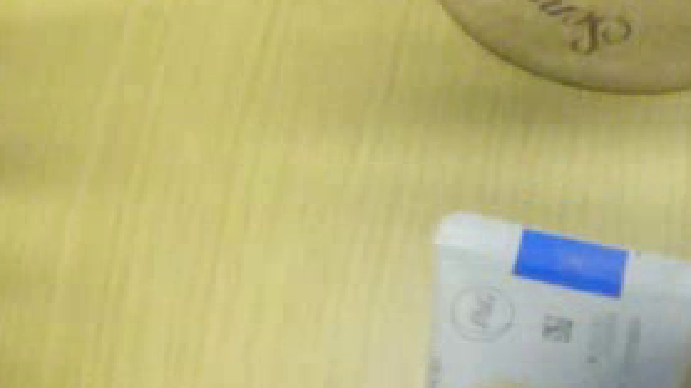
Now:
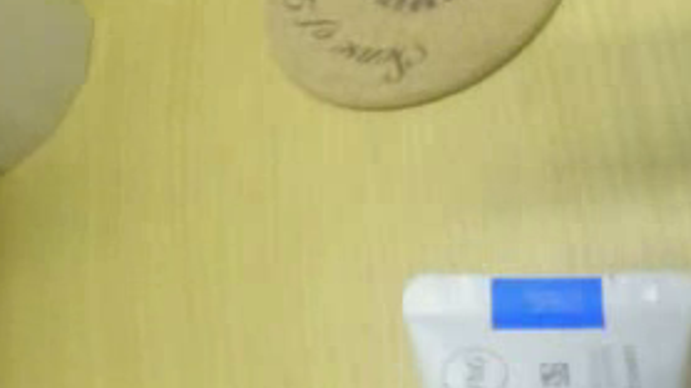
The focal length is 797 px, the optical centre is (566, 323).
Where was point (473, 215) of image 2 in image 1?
[618, 235]
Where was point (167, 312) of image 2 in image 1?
[181, 228]
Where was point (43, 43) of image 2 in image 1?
out of view
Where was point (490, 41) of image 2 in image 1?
out of view
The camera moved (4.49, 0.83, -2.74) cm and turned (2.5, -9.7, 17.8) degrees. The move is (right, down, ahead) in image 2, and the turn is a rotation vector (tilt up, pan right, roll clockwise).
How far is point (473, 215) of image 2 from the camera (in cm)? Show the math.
In image 1: (618, 235)
Lens distortion: too large to triangulate
Estimated depth ≈ 15.9 cm
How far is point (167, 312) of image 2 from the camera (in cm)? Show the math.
In image 1: (181, 228)
Lens distortion: too large to triangulate
Estimated depth ≈ 17.3 cm
